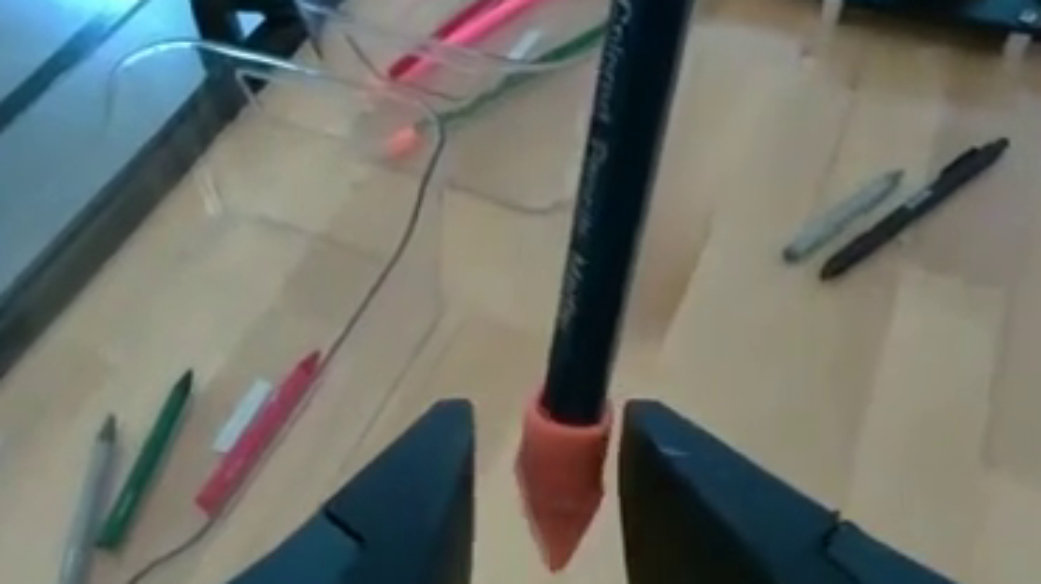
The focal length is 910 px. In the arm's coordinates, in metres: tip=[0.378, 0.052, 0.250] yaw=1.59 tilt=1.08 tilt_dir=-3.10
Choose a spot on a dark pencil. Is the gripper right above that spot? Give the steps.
Dark pencil: pixel (629, 91)
Going straight down, the gripper lands at: (552, 451)
Error right in the picture ~ 0.008 m
Error up in the picture ~ 0.019 m
Picture right, in the arm's axes = (cos(yaw), sin(yaw)) = (cos(1.59), sin(1.59)) = (-0.019, 1.000)
Picture up, in the arm's axes = (-sin(yaw), cos(yaw)) = (-1.000, -0.019)
Move = error right * picture right + error up * picture up = 0.008 * (-0.019, 1.000) + 0.019 * (-1.000, -0.019) = (-0.019, 0.008) m
New position = tip + move = (0.378, 0.052) + (-0.019, 0.008) = (0.359, 0.060) m
Distance to move = sqrt((-0.019)**2 + 0.008**2) = 0.021 m
Lined up (within 0.02 m)? 0.021 >= 0.02, so no
